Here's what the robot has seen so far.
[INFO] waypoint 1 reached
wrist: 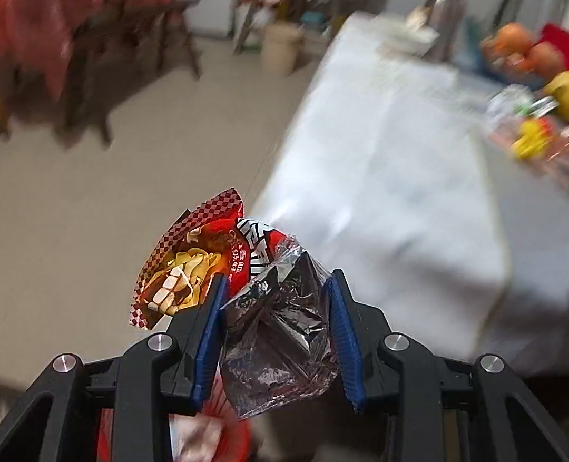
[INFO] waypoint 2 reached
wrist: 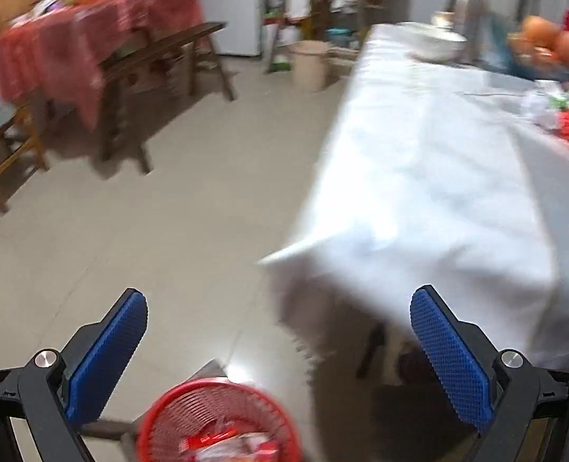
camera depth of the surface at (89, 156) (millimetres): 1451
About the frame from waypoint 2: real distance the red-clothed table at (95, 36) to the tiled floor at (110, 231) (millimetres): 774
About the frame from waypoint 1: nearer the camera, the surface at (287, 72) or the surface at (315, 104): surface at (315, 104)
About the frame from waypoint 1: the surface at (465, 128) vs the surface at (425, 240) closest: surface at (425, 240)
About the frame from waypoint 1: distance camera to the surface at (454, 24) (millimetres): 484
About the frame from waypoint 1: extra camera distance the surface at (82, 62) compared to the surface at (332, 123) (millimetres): 758
